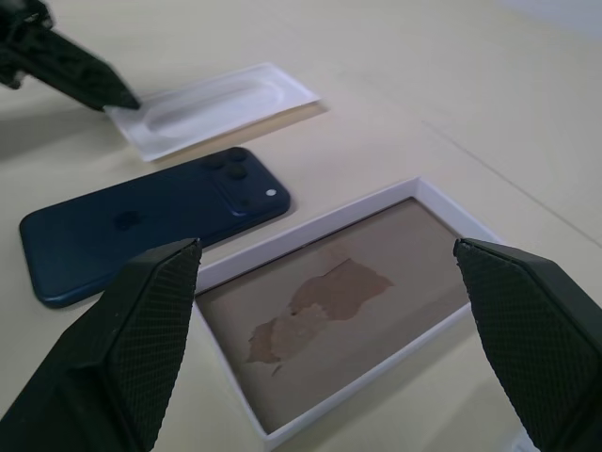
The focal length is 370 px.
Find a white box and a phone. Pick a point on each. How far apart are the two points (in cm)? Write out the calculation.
White box: pixel (456, 218), depth ≈ 24.1 cm
Phone: pixel (230, 202), depth ≈ 24.5 cm
Difference in the image plane ≈ 14.8 cm
Depth difference = 24.5 - 24.1 = 0.4 cm
Distance = sqrt(difference in the image plane^2 + depth difference^2) = sqrt(14.8^2 + 0.4^2) = 14.8 cm
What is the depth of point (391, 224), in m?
0.24
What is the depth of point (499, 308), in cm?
8.0
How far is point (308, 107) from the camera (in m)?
0.34
